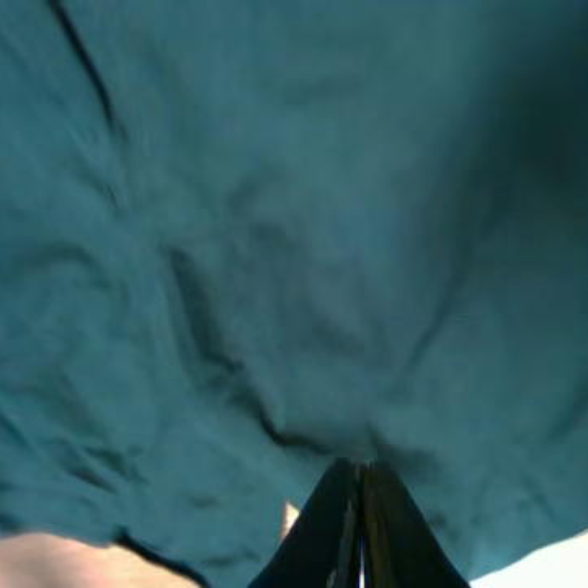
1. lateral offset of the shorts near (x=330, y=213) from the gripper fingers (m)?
Left 0.015 meters.
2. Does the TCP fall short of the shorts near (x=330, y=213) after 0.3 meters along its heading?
No.
